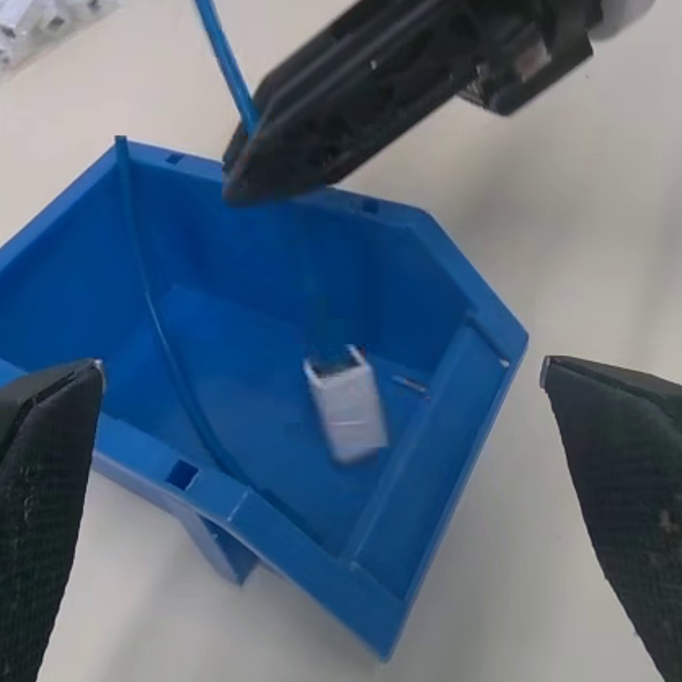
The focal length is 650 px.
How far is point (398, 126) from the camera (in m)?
0.174
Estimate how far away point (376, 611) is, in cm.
16.6
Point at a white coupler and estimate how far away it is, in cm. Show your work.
Location: (343, 407)
Edge pixels: (318, 414), (379, 395)
Size in pixels = √((379 - 318)² + (414 - 395)²) = 64 px
Physical size ≈ 2.2 cm
Depth = focal length × physical size / size in pixels = 650 × 2.2 / 64 = 22.3 cm
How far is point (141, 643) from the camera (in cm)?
21.5
